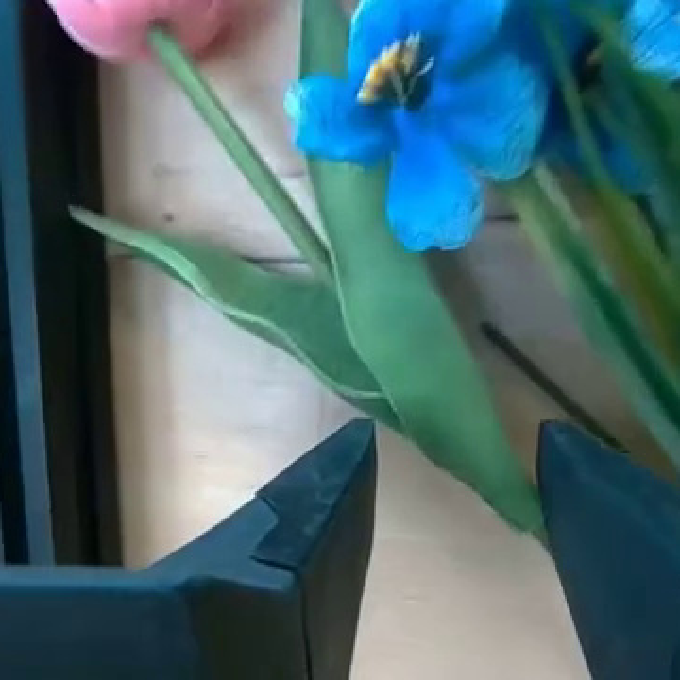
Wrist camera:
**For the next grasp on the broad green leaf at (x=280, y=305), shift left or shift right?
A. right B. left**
B.

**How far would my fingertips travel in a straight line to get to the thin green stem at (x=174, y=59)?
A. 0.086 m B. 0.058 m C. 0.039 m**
A.

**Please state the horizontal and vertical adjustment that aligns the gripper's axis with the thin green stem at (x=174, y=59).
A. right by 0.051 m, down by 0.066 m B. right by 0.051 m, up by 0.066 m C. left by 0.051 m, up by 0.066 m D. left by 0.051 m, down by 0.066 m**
C.

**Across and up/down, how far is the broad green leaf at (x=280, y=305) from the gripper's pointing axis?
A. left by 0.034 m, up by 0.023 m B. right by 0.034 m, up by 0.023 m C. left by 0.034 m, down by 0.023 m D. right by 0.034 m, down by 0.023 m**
A.

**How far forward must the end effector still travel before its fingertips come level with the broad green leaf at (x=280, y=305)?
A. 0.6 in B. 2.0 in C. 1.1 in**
A.

